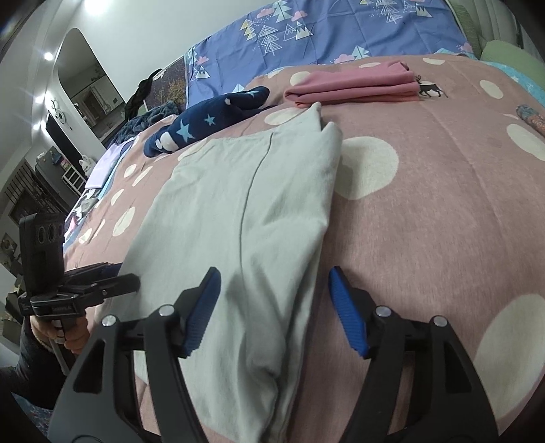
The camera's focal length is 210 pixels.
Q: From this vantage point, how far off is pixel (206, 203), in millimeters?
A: Its depth is about 210 millimeters.
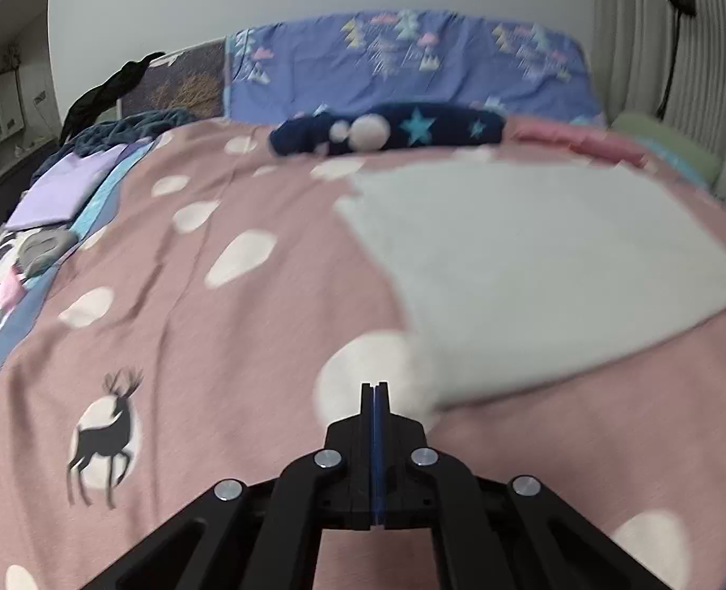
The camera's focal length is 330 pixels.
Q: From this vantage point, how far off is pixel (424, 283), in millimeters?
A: Its depth is about 212 millimeters.
